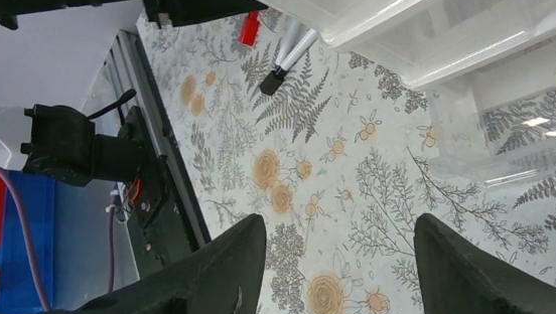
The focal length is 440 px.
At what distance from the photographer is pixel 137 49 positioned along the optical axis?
2.595 ft

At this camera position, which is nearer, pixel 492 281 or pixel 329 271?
pixel 492 281

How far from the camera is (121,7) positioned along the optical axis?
2.705 ft

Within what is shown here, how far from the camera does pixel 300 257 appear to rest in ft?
1.273

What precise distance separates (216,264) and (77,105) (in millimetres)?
923

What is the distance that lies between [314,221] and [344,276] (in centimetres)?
5.8

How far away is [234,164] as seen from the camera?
493 mm

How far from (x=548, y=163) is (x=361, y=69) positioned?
0.177 m

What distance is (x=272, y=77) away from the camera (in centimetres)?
44.5

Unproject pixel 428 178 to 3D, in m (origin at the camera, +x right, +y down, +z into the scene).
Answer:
(0.108, 0.015, 0.301)

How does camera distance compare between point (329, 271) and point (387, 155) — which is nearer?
point (387, 155)

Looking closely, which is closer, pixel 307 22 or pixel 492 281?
pixel 492 281

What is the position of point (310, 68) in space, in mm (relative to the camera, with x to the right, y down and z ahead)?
(33, -84, 420)

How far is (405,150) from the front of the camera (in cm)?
32.1

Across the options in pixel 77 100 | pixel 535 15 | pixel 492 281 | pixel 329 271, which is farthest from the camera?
pixel 77 100

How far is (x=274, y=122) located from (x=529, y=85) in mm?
253

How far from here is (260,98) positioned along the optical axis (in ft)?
1.561

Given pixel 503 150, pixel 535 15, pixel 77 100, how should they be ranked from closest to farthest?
pixel 535 15
pixel 503 150
pixel 77 100

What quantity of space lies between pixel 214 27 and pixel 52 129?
231mm

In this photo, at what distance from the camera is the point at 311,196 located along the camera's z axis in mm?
390

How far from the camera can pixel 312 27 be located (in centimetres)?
19.7

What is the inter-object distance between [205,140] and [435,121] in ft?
1.031

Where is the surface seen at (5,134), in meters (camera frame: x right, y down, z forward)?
(-0.303, -0.025, 0.537)
